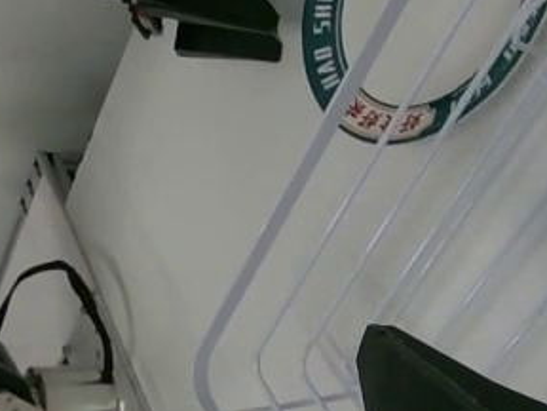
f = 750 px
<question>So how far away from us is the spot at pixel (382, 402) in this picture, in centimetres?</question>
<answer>Roughly 13.8 cm from the viewpoint.</answer>
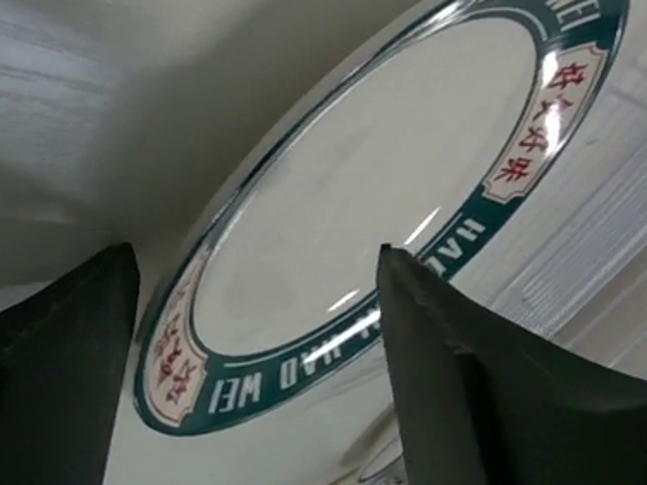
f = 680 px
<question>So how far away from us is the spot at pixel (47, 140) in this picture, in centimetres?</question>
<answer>Roughly 11.0 cm from the viewpoint.</answer>
